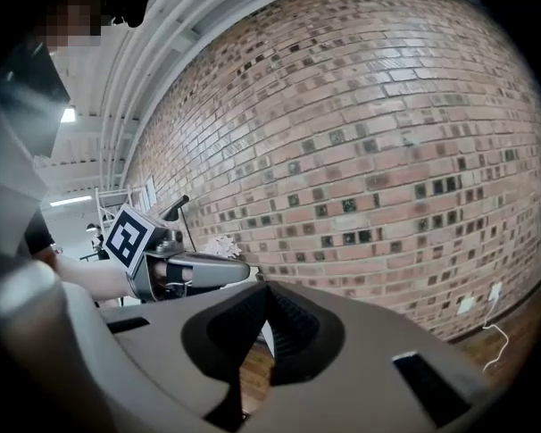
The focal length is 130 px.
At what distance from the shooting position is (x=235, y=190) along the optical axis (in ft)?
2.07

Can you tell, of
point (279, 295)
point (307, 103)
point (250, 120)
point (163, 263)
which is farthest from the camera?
point (250, 120)

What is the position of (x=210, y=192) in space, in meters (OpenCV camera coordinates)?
(-0.338, -0.134, 0.712)

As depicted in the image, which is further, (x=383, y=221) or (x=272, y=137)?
(x=272, y=137)

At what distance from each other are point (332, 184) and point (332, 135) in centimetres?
17.3

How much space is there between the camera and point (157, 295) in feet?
0.39

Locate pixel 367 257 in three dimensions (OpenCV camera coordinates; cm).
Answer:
(35.5, 15.3, 42.6)

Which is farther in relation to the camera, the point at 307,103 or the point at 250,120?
the point at 250,120

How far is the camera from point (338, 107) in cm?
36.0

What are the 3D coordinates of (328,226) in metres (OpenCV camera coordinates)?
(0.211, 0.037, 0.473)

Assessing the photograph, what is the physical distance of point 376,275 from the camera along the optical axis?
418 millimetres

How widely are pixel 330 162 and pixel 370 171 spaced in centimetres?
13.6

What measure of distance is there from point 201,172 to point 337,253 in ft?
2.65

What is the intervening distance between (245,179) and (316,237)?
396 millimetres

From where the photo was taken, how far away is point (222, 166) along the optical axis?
0.64 meters

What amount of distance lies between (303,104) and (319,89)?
0.287 feet

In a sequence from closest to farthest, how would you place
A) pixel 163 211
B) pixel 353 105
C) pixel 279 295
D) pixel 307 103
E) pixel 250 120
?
pixel 279 295 → pixel 353 105 → pixel 307 103 → pixel 250 120 → pixel 163 211

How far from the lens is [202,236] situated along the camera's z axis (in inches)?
32.80

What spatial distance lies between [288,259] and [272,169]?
1.276 ft

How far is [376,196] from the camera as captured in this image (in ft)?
1.24

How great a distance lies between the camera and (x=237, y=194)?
0.63m

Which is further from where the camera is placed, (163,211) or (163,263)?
(163,211)

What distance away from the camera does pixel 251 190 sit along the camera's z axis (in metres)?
0.59
